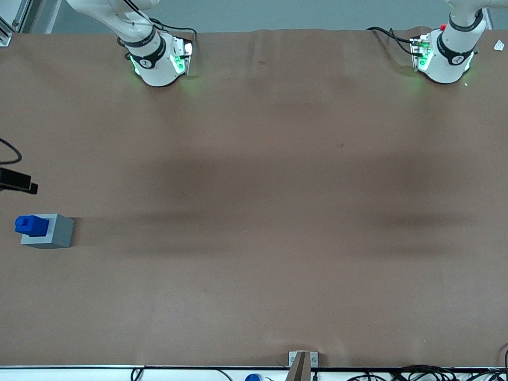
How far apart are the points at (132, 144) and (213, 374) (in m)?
0.797
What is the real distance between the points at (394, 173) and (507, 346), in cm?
58.5
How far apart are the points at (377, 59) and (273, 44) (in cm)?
40.3
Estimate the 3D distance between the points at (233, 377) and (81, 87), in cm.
115.3
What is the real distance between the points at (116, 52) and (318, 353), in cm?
131.3
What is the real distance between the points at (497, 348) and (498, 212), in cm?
40.4
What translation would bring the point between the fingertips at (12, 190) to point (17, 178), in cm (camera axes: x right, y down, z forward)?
6.7, -2.2, -7.2
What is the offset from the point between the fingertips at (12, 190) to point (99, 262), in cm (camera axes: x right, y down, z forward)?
-4.4, 22.1, 37.8
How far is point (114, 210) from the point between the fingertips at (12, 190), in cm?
44.4
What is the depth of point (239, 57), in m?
1.338
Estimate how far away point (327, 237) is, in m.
1.082
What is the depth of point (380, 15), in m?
2.462
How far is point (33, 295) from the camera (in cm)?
103.6
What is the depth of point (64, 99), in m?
1.286
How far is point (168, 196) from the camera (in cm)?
114.5
